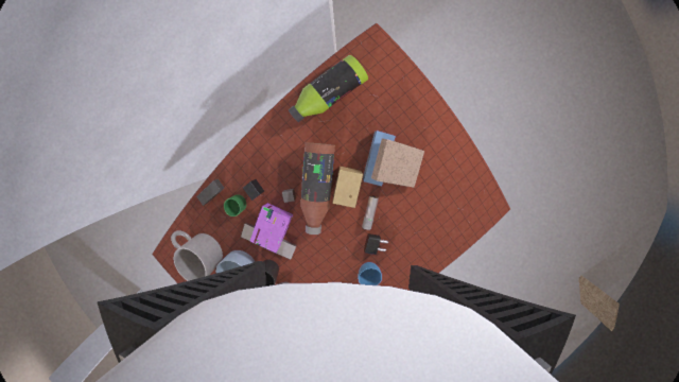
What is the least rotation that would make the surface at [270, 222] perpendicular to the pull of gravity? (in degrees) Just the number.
8

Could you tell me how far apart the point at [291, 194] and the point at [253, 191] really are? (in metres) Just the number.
0.07

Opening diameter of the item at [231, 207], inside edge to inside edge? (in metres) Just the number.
0.04

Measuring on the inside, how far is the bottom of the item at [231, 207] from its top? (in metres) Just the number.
0.03

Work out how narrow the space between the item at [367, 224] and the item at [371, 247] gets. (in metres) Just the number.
0.01

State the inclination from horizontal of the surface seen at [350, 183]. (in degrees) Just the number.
0

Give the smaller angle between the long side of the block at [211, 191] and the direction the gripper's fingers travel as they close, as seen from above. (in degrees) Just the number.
36

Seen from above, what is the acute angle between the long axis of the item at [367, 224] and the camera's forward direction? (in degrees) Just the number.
7

